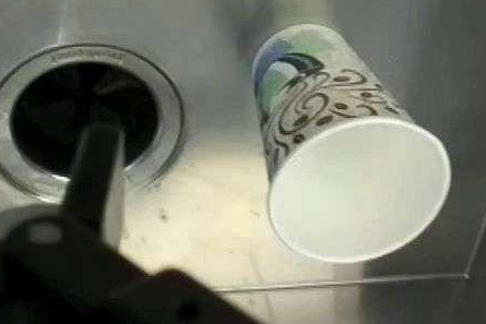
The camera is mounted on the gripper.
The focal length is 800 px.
Considering the location of the paper cup at column 356, row 162, what displacement along the camera's left/right, up/down and forward/back would the drain at column 79, row 85 need to reach it? Answer in millimeters.
145 mm right, 34 mm down, 125 mm back.
if the fingers only open to 120 mm, is the paper cup too wide for them? True or false?
False.
